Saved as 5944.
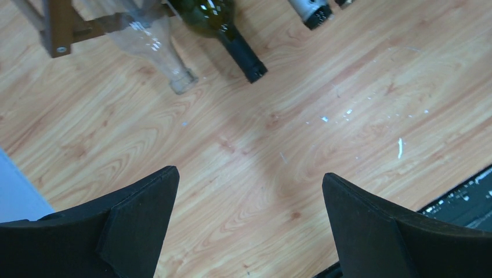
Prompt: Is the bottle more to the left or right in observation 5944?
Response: left

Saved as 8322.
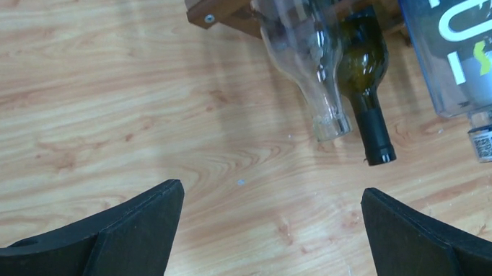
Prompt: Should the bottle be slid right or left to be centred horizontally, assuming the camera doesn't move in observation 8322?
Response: left

